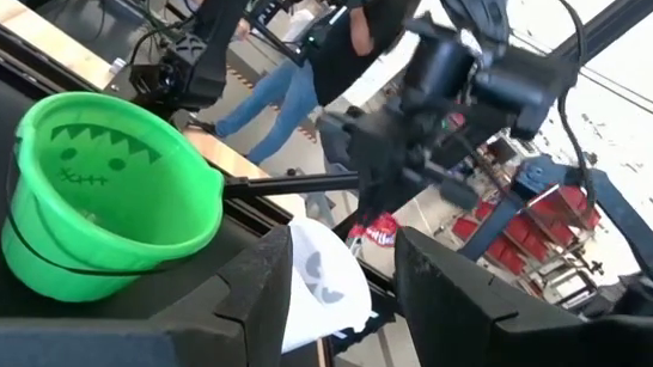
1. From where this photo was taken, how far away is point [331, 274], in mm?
504mm
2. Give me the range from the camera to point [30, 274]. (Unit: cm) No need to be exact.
29cm
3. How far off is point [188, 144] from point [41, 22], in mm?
383mm
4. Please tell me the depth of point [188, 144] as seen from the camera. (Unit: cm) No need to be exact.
38cm
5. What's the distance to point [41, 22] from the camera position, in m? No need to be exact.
0.55m
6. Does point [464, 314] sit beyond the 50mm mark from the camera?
yes
